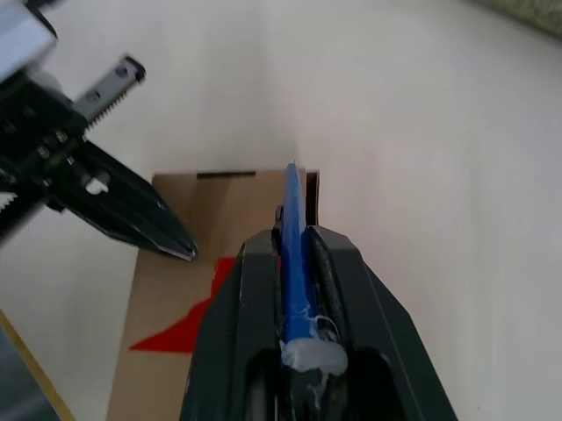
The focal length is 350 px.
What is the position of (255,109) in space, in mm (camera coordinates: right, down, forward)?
(-16, -80, 275)

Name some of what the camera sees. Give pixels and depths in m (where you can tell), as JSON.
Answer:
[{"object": "box", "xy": [167, 281]}, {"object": "blue cutter", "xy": [292, 224], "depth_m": 0.088}]

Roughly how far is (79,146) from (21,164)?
0.077 feet

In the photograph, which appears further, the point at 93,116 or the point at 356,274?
the point at 93,116

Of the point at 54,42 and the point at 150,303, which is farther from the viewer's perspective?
the point at 150,303

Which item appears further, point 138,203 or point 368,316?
point 138,203

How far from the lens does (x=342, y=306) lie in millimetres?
64

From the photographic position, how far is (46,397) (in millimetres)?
205

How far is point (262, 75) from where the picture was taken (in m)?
0.286

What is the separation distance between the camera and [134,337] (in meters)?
0.161

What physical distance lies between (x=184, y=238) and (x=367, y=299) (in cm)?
11.1

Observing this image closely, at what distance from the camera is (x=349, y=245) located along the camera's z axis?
0.079 metres

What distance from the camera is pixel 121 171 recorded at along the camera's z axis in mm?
164

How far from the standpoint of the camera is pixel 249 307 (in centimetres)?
6.3

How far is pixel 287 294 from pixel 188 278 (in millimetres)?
108

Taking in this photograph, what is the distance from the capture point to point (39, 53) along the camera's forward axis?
108 mm

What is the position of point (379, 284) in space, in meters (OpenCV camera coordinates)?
(0.021, 0.015, 0.069)

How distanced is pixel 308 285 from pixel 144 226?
0.108 meters
